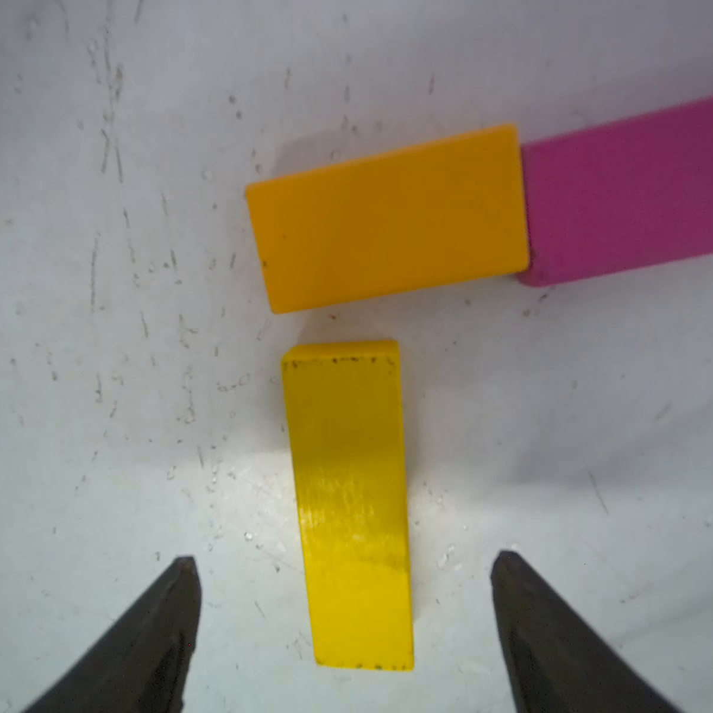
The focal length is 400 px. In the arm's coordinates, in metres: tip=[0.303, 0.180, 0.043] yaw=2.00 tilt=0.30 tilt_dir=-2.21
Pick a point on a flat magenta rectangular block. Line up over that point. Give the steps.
Flat magenta rectangular block: at (685, 176)
Where the gripper would land: (352, 536)
Offset right in the picture: about 0.067 m
Offset up in the picture: about 0.086 m
Picture right, in the arm's axes = (cos(yaw), sin(yaw)) = (cos(2.00), sin(2.00)) = (-0.416, 0.909)
Picture up, in the arm's axes = (-sin(yaw), cos(yaw)) = (-0.909, -0.416)
Move = offset right * picture right + offset up * picture up = 0.067 * (-0.416, 0.909) + 0.086 * (-0.909, -0.416) = (-0.106, 0.025) m
New position = tip + move = (0.303, 0.180) + (-0.106, 0.025) = (0.197, 0.205) m
Length of the move = sqrt((-0.106)^2 + 0.025^2) = 0.109 m
Lined up before the move (within 0.02 m)? 0.109 >= 0.02, so no
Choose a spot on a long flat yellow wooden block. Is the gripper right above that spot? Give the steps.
Long flat yellow wooden block: at (350, 505)
Where the gripper would land: (352, 536)
Offset right in the picture: about -0.001 m
Offset up in the picture: about 0.009 m
Picture right, in the arm's axes = (cos(yaw), sin(yaw)) = (cos(2.00), sin(2.00)) = (-0.416, 0.909)
Picture up, in the arm's axes = (-sin(yaw), cos(yaw)) = (-0.909, -0.416)
Move = offset right * picture right + offset up * picture up = -0.001 * (-0.416, 0.909) + 0.009 * (-0.909, -0.416) = (-0.008, -0.005) m
New position = tip + move = (0.303, 0.180) + (-0.008, -0.005) = (0.295, 0.175) m
Length of the move = sqrt((-0.008)^2 + (-0.005)^2) = 0.009 m
Lined up (within 0.02 m)? 0.009 < 0.02, so yes
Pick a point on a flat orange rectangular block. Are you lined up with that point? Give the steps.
Flat orange rectangular block: at (388, 219)
Where the gripper would land: (352, 536)
Offset right in the picture: about 0.007 m
Offset up in the picture: about 0.078 m
Picture right, in the arm's axes = (cos(yaw), sin(yaw)) = (cos(2.00), sin(2.00)) = (-0.416, 0.909)
Picture up, in the arm's axes = (-sin(yaw), cos(yaw)) = (-0.909, -0.416)
Move = offset right * picture right + offset up * picture up = 0.007 * (-0.416, 0.909) + 0.078 * (-0.909, -0.416) = (-0.074, -0.026) m
New position = tip + move = (0.303, 0.180) + (-0.074, -0.026) = (0.229, 0.154) m
Length of the move = sqrt((-0.074)^2 + (-0.026)^2) = 0.078 m
Lined up (within 0.02 m)? 0.078 >= 0.02, so no
